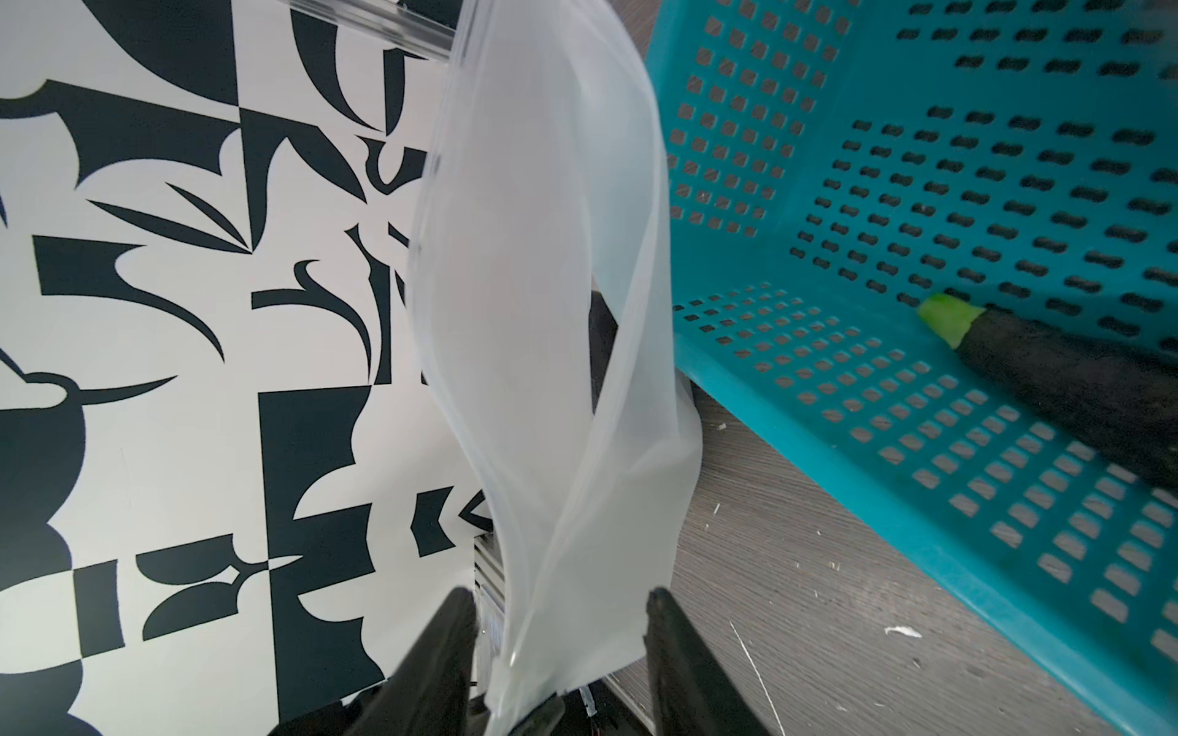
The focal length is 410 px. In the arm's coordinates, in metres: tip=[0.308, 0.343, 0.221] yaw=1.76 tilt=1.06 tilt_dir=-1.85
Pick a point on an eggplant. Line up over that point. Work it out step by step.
Eggplant: at (1040, 364)
Going straight down, the gripper lands at: (921, 470)
Gap right in the picture ≈ 0.040 m
Gap up in the picture ≈ 0.050 m
Picture right, in the arm's axes = (cos(yaw), sin(yaw)) = (cos(1.76), sin(1.76)) = (-0.188, 0.982)
Picture up, in the arm's axes = (-sin(yaw), cos(yaw)) = (-0.982, -0.188)
Move = gap right × picture right + gap up × picture up = 0.040 × (-0.188, 0.982) + 0.050 × (-0.982, -0.188) = (-0.057, 0.030) m
New position = tip + move = (0.308, 0.343) + (-0.057, 0.030) = (0.251, 0.373) m
Length of the move = √((-0.057)² + 0.030²) = 0.064 m
Lined up to begin with (within 0.02 m)? 0.064 ≥ 0.02, so no
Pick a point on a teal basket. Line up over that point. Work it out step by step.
Teal basket: at (905, 151)
Going straight down, the gripper lands at: (921, 470)
Gap right in the picture ≈ -0.010 m
Gap up in the picture ≈ 0.144 m
Picture right, in the arm's axes = (cos(yaw), sin(yaw)) = (cos(1.76), sin(1.76)) = (-0.188, 0.982)
Picture up, in the arm's axes = (-sin(yaw), cos(yaw)) = (-0.982, -0.188)
Move = gap right × picture right + gap up × picture up = -0.010 × (-0.188, 0.982) + 0.144 × (-0.982, -0.188) = (-0.140, -0.037) m
New position = tip + move = (0.308, 0.343) + (-0.140, -0.037) = (0.168, 0.306) m
Length of the move = √((-0.140)² + (-0.037)²) = 0.145 m
Lined up to begin with (within 0.02 m)? 0.145 ≥ 0.02, so no
